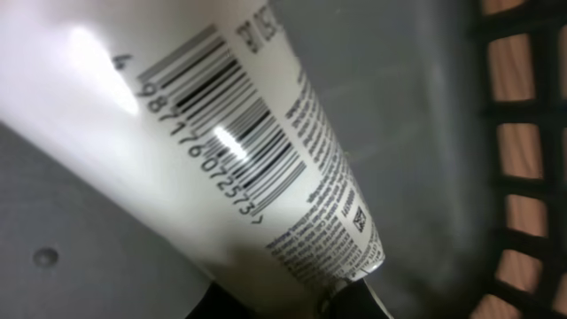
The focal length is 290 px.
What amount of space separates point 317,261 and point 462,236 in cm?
11.2

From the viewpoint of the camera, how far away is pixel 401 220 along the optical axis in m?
0.129

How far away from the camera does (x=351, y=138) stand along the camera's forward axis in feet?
0.410

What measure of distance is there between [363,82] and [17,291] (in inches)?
5.73

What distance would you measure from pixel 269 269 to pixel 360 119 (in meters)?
0.085

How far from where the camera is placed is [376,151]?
4.70 inches

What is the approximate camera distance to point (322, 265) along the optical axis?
6.3cm

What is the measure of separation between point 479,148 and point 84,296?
17.0cm

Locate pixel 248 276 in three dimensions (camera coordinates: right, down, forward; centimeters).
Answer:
(-0.8, 2.4, 6.0)

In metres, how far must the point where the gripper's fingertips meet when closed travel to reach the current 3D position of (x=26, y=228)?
0.082

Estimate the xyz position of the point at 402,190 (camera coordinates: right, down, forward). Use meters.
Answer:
(0.052, 0.013, 0.125)

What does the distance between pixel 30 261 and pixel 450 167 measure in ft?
0.545

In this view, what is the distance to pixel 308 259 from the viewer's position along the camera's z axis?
0.201ft

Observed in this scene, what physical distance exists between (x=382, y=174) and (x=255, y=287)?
7.9cm

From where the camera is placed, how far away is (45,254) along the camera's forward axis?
9.4cm

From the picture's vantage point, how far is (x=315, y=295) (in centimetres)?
6.2

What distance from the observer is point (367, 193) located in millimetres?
120

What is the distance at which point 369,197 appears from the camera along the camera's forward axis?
0.396 ft

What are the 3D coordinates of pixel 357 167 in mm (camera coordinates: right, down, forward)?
(29, 3, 117)

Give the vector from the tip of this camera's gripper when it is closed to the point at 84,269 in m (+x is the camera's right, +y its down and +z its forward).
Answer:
(-0.068, 0.004, 0.003)
